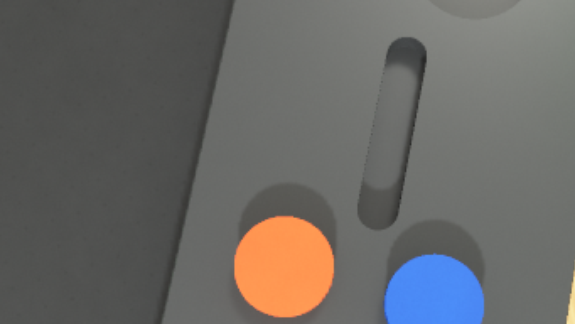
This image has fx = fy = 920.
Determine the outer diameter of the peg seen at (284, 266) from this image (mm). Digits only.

27

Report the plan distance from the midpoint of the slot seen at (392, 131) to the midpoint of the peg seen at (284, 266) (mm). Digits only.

49

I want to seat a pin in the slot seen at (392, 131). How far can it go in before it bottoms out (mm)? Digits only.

10

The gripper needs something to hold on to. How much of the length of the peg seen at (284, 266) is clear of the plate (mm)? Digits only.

7

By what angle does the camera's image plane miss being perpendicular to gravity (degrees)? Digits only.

11

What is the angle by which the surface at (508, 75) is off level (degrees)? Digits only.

0

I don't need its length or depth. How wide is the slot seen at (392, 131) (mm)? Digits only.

12

